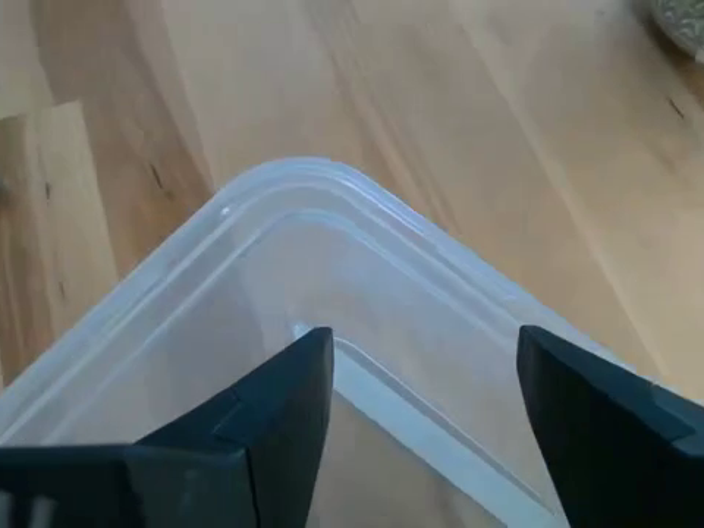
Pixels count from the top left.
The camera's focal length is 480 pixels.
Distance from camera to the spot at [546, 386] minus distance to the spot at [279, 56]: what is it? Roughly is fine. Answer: Approximately -13 cm
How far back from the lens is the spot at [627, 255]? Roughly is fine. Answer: Approximately 19 cm
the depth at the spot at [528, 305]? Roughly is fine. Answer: Approximately 18 cm
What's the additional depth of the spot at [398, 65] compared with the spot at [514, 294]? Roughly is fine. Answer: Approximately 4 cm
